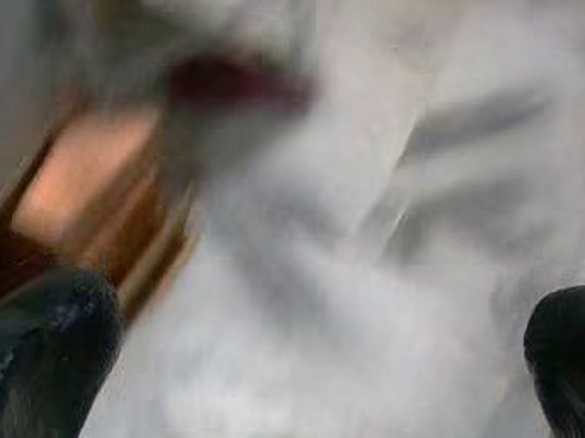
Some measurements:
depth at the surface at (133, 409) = 780 mm
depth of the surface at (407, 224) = 1010 mm
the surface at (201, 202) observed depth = 989 mm
